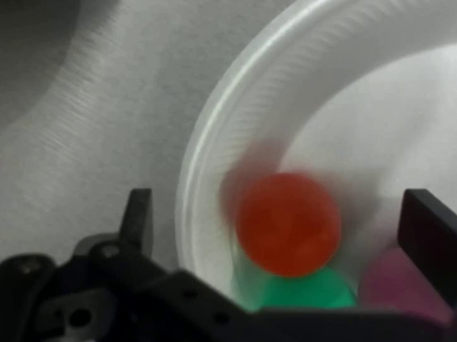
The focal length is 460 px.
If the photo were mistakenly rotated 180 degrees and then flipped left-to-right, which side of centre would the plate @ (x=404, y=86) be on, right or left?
Right
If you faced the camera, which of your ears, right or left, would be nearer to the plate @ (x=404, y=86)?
Left
